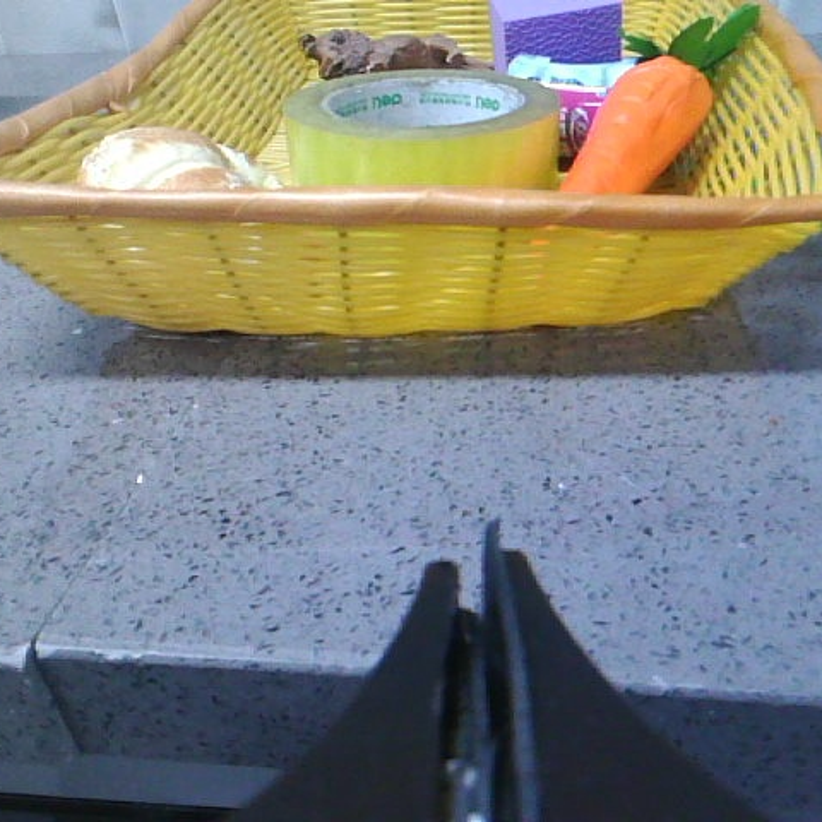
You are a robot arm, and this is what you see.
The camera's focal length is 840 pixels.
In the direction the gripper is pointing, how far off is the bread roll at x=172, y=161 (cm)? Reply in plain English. Along where the gripper points, the separation between its tips and the bread roll at x=172, y=161 is 19.4 cm.
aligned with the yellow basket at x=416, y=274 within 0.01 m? no
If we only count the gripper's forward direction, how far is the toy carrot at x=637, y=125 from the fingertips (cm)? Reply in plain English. The forward distance from the fingertips along the tool axis to the toy carrot at x=637, y=125 is 23.7 cm.
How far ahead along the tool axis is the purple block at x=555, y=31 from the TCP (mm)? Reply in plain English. For the fingertips to be even with the purple block at x=555, y=31, the arm must advance 356 mm.
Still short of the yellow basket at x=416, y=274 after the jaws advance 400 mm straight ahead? no
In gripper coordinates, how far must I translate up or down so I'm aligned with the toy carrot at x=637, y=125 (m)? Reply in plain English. The up/down offset of the toy carrot at x=637, y=125 from the tool axis, in the gripper's frame, is 0.052 m up.
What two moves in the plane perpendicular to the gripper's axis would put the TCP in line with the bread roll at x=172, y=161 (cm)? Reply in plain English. To line the gripper up with the bread roll at x=172, y=161 in its own frame, it should move 10.1 cm to the left and 4.3 cm up.
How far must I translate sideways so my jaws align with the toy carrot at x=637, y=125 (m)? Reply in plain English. Laterally, the toy carrot at x=637, y=125 lies away from the gripper tips by 0.062 m to the right.
